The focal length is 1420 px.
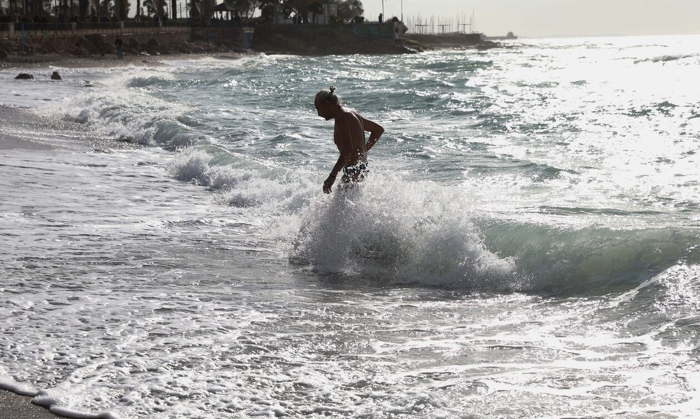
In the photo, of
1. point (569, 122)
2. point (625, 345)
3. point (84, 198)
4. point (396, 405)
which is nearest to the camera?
point (396, 405)

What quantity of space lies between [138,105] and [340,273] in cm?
2575

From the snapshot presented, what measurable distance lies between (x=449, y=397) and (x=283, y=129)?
22.3m

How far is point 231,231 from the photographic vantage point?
14.1 meters

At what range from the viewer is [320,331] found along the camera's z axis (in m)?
8.52

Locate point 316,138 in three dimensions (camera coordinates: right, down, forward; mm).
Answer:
(-614, -1320, 26375)

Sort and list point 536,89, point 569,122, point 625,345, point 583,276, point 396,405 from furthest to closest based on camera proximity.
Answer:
point 536,89 → point 569,122 → point 583,276 → point 625,345 → point 396,405

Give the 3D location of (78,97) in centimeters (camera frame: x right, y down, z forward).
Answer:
(-789, -324, 4122)

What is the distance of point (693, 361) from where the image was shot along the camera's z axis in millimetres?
7469

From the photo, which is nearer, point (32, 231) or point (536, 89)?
point (32, 231)

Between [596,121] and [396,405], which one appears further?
[596,121]

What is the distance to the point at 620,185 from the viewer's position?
16594 mm

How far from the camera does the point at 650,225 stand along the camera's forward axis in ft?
39.9

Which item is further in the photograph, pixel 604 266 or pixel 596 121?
pixel 596 121

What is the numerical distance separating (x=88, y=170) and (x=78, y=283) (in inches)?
399

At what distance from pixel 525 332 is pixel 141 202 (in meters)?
8.49

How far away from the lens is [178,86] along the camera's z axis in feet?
181

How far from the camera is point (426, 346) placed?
8070 mm

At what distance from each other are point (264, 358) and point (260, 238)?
5.97 metres

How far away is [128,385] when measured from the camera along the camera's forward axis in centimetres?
682

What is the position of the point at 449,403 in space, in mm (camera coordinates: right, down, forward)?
(459, 898, 6582)

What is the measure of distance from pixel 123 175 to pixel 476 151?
597cm

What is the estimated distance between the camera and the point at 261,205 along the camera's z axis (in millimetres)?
16375
